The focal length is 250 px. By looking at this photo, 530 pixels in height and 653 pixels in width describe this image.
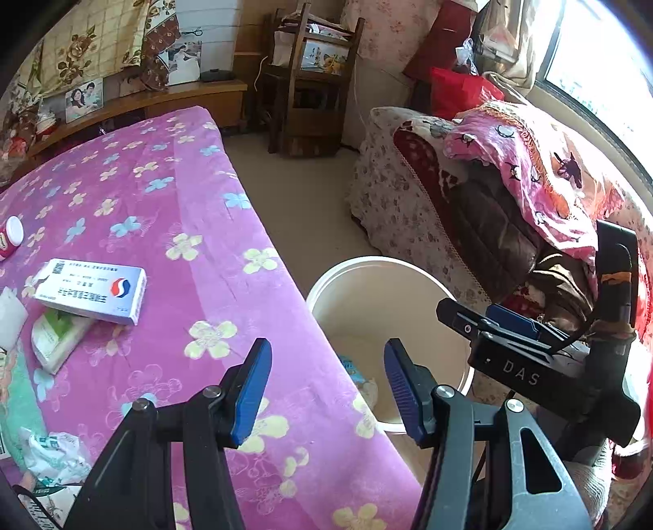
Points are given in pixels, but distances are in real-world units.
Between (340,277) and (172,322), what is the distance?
24.7 cm

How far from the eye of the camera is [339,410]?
0.17 metres

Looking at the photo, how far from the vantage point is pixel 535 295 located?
41.2 centimetres

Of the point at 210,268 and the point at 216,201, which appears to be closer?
the point at 210,268

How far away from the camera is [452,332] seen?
1.212 ft

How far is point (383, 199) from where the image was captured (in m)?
0.79

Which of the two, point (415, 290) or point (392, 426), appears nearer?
point (392, 426)

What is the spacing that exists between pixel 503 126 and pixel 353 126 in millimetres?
1133

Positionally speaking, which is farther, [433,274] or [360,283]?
[433,274]

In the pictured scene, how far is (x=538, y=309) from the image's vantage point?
40.1cm

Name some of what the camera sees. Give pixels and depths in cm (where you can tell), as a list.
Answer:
- tissue pack (57,338)
- white box (92,290)
- red-and-white bottle (10,239)
- pink flowered cloth (172,191): 27.1 cm

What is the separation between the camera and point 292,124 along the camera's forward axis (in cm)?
110.2

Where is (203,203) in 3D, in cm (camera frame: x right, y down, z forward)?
(-14.8, -9.3, 26.8)

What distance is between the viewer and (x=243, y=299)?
205 millimetres

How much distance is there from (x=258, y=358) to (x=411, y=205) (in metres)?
0.69

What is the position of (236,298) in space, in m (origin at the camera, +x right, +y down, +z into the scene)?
(-0.076, 0.015, 0.204)

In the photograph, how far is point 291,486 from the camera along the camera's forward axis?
12.4 centimetres

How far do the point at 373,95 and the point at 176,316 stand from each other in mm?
1576
